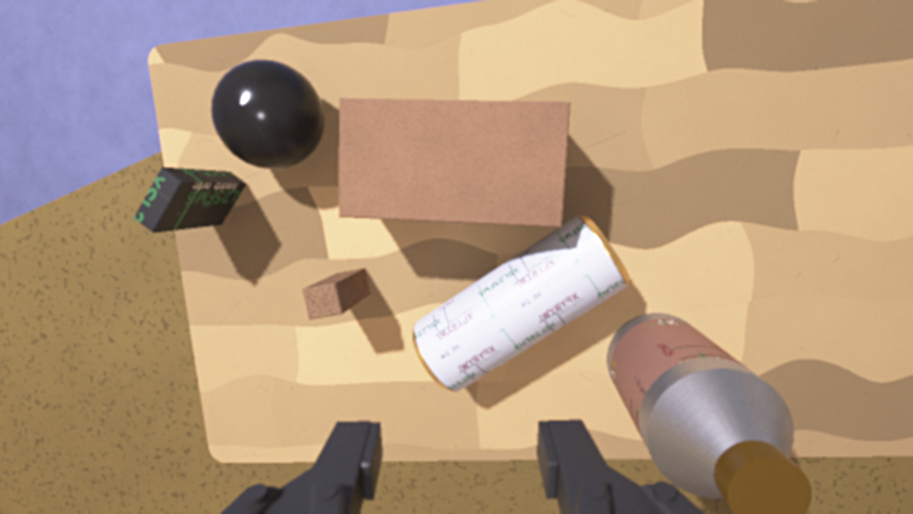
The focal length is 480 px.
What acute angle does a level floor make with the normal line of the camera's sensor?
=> 80 deg
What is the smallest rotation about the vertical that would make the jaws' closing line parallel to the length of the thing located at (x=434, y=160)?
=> 3 deg
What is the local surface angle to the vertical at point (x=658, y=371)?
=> 0 deg
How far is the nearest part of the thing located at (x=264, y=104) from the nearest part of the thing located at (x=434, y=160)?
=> 0.026 metres
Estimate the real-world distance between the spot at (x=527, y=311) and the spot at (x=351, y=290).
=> 0.114 metres
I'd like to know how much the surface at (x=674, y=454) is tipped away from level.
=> 56 deg
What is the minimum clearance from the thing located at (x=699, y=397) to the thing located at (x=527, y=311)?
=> 0.029 metres
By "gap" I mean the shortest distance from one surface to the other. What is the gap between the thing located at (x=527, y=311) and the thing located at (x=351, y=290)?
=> 0.040 metres
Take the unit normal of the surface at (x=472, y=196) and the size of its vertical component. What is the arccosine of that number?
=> 0 deg
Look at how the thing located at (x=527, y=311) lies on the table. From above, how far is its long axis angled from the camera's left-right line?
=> 35 deg
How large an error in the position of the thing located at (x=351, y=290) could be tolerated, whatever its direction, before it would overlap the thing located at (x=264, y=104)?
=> 0.076 metres
